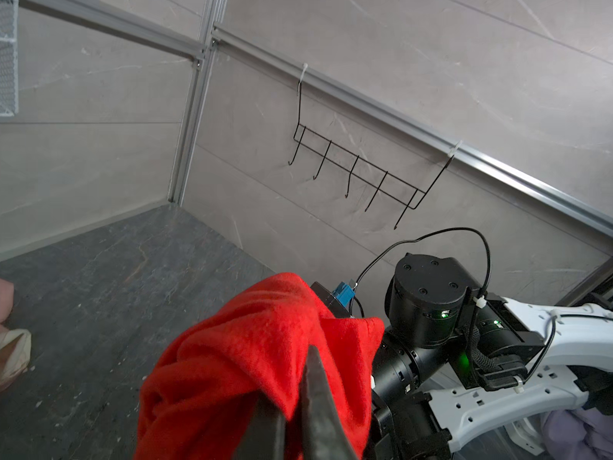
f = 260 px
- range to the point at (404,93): 55.5cm
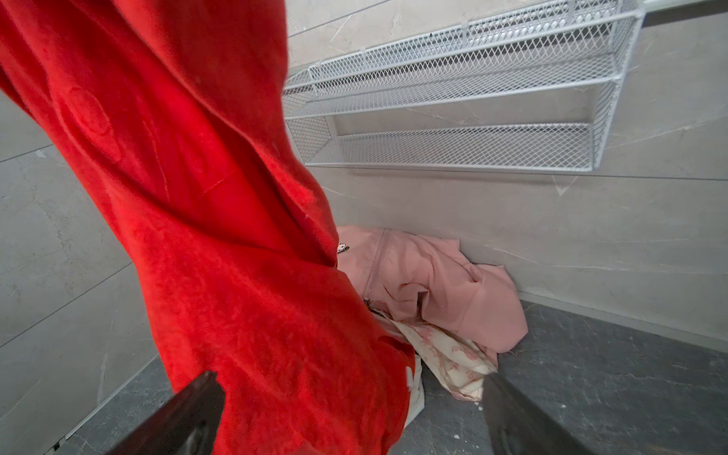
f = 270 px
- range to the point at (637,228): 39.6cm
